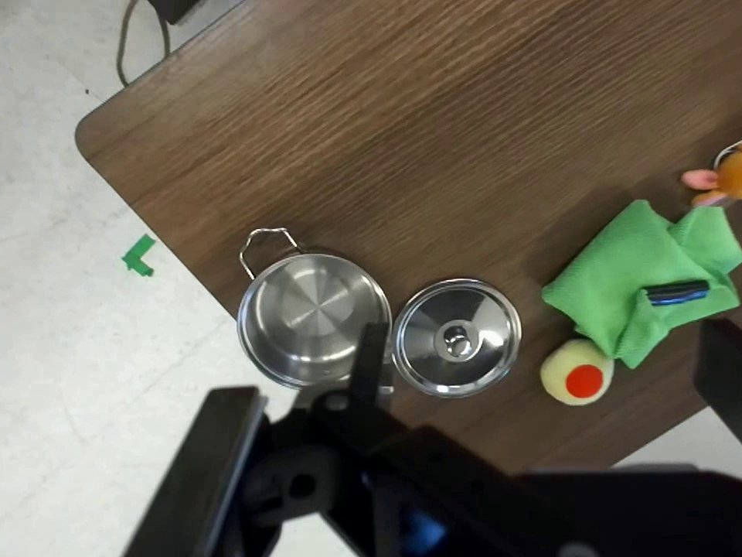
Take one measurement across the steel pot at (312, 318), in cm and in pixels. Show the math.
Real size ≈ 9.9 cm
Edges: (269, 378), (332, 254)
Apparent size = √((332 - 269)² + (378 - 254)²) = 139 px
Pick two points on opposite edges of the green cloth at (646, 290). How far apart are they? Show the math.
Real size ≈ 13.3 cm
Edges: (593, 343), (725, 213)
Apparent size = √((725 - 593)² + (343 - 213)²) = 185 px
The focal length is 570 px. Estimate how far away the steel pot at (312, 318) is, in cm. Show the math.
Depth = focal length × real size / apparent size = 570 × 9.9 / 139 = 40.6 cm
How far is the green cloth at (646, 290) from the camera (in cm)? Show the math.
Depth = focal length × real size / apparent size = 570 × 13.3 / 185 = 41.0 cm
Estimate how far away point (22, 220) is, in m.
1.04
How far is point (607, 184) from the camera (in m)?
0.41
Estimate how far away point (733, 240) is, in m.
0.41
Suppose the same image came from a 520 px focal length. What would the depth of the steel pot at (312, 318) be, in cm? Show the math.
Depth = focal length × real size / apparent size = 520 × 9.9 / 139 = 37.0 cm
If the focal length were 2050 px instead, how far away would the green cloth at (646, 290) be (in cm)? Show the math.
Depth = focal length × real size / apparent size = 2050 × 13.3 / 185 = 147.4 cm
